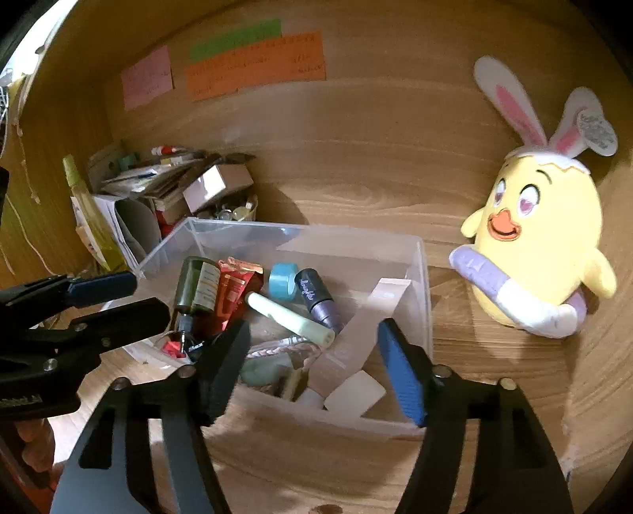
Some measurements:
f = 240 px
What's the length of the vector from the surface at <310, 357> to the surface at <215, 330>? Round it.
approx. 10 centimetres
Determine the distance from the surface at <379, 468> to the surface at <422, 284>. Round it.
approx. 14 centimetres
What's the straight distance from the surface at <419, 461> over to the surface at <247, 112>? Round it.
approx. 36 centimetres
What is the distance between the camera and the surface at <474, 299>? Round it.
approx. 23 centimetres
